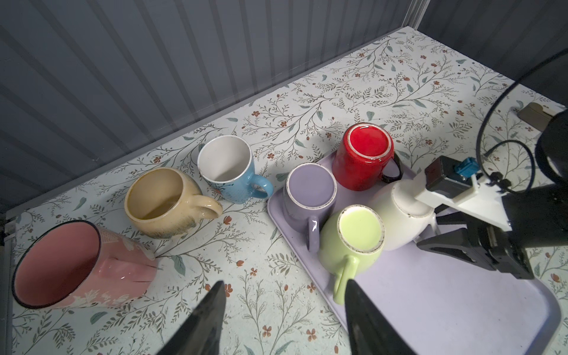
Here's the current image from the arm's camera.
**Question:** On a centred gripper, which side is a bumper pad against the white mug located at (396, 221) least needed, left or right?
(1) right (2) left
**Answer:** 2

**Question:** If a tag for the gripper must sit beside it facing the white mug located at (396, 221), should it go on the gripper's right or left side?
(1) right (2) left
**Answer:** 1

